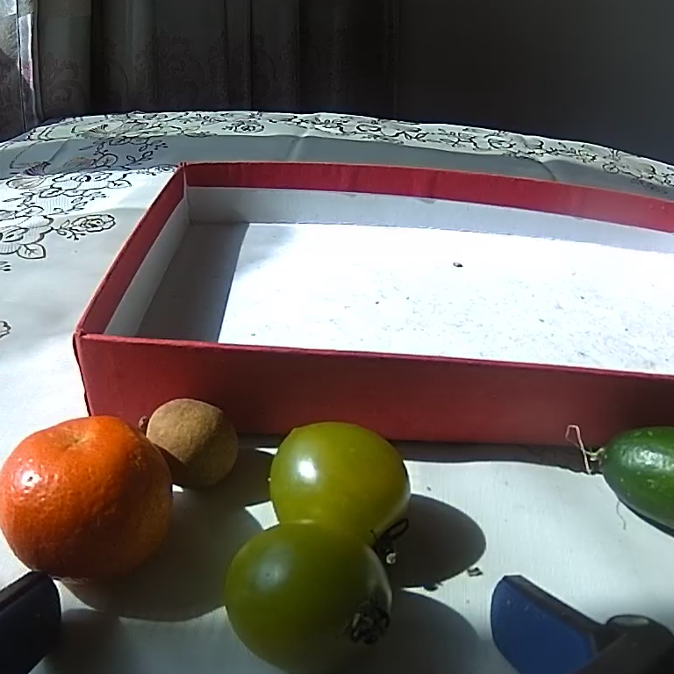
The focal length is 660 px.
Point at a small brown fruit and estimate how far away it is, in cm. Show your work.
Pixel: (198, 440)
Edges: (171, 401), (219, 480)
Apparent span = sqrt((219 - 171)^2 + (480 - 401)^2) = 92 px
Actual span: about 2.5 cm
Distance = focal length * actual span / apparent span = 660 * 2.5 / 92 = 17.9 cm
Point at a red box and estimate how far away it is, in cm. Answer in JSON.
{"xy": [272, 388], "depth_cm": 18.7}
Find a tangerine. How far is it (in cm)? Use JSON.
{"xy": [86, 487], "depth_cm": 14.1}
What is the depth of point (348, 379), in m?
0.18
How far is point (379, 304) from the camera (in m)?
0.27
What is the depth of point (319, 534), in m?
0.13
